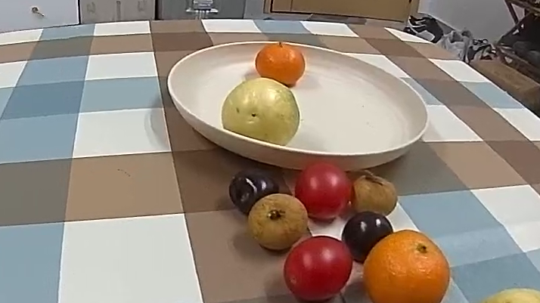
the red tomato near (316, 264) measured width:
3.7 centimeters
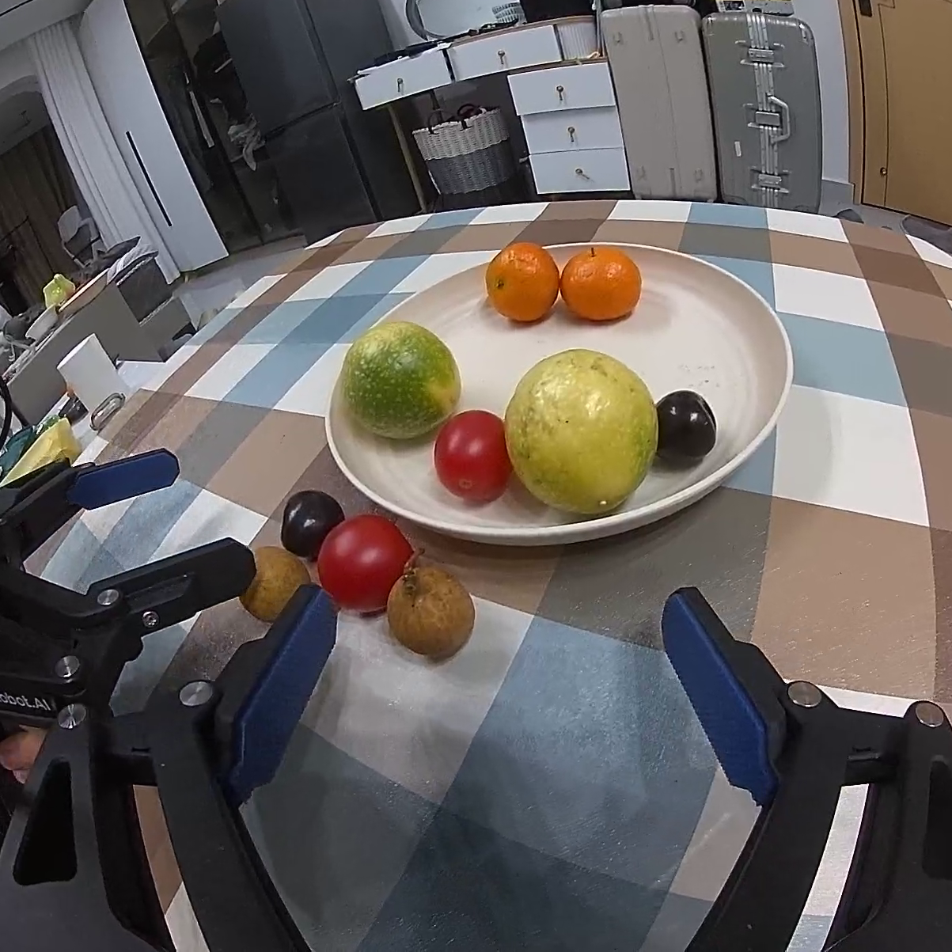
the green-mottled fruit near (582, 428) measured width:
5.0 centimeters
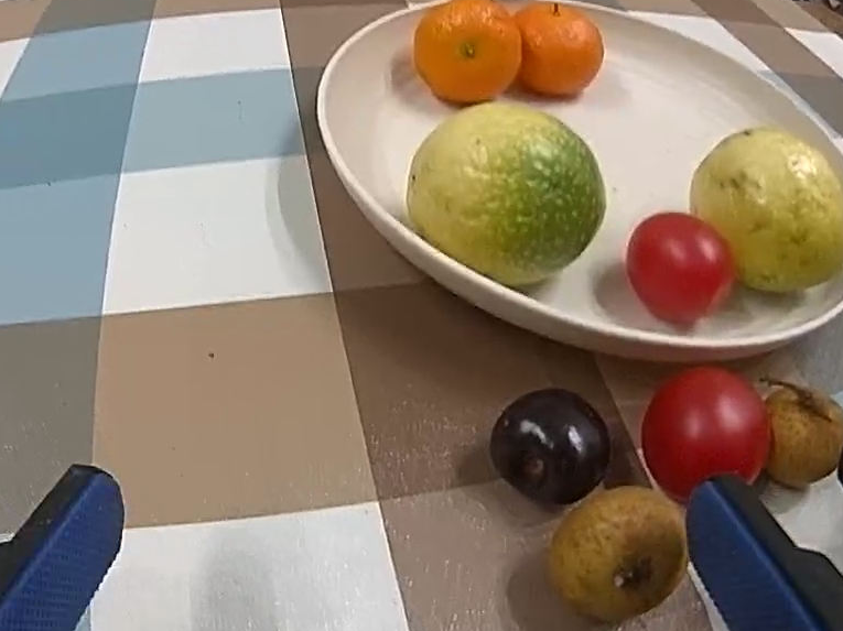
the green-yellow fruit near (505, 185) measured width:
6.0 centimeters
